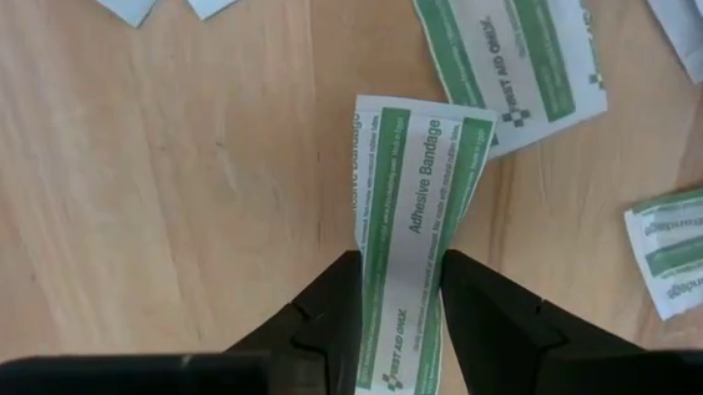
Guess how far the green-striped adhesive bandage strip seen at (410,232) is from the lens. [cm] The camera is separated from the green-striped adhesive bandage strip seen at (410,232) by 10.7 cm.
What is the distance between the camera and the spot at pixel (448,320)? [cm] Looking through the camera, the spot at pixel (448,320) is about 10.0 cm away.
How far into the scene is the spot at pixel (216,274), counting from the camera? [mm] The depth of the spot at pixel (216,274) is 122 mm.
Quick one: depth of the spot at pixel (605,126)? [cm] From the viewpoint of this photo, the spot at pixel (605,126) is 9.4 cm away.
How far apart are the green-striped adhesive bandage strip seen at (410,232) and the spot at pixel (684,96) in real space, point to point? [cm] The distance of the green-striped adhesive bandage strip seen at (410,232) from the spot at pixel (684,96) is about 7.1 cm.
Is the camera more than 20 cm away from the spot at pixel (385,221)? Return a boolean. False
